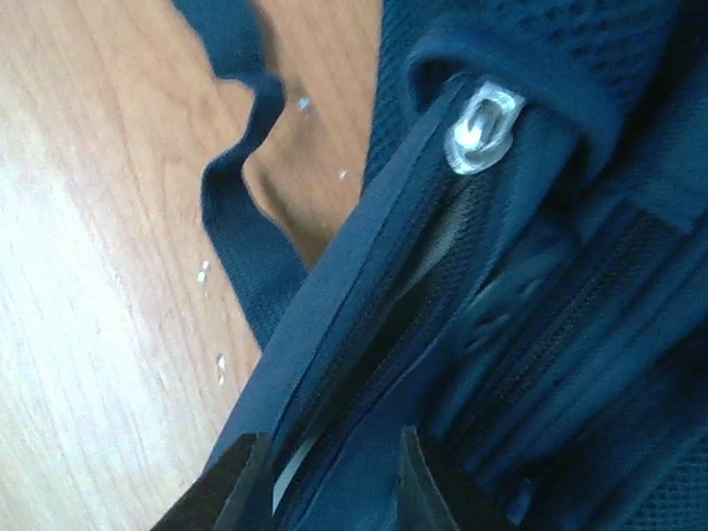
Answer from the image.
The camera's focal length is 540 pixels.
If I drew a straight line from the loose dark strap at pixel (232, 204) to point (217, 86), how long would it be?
6 centimeters
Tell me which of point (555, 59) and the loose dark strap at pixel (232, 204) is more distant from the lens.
the loose dark strap at pixel (232, 204)
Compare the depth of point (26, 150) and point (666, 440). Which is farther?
point (26, 150)
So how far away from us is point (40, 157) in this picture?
19 centimeters
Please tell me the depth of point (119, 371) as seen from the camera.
20 centimeters
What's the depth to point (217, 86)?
20 centimeters
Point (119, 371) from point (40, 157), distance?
9 centimeters
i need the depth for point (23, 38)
19 centimeters
